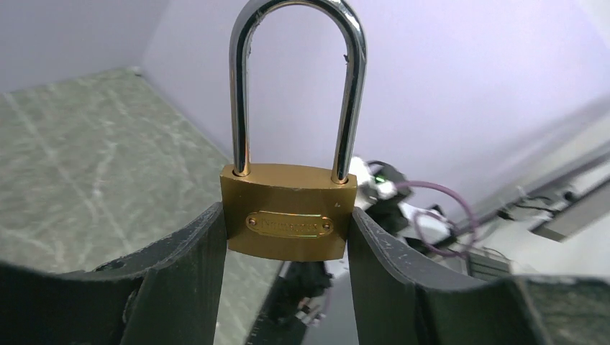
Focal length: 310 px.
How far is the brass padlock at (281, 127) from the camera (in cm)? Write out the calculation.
Physical size ~ 4.8 cm
Endpoints: (232, 124), (354, 133)
Size in pixels = sqrt((354 - 232)**2 + (133 - 124)**2) = 122 px
Distance from the camera = focal length * physical size / size in pixels = 310 * 4.8 / 122 = 12.2 cm
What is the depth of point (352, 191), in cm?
12.7
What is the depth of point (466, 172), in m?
0.858
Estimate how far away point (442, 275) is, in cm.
7.0
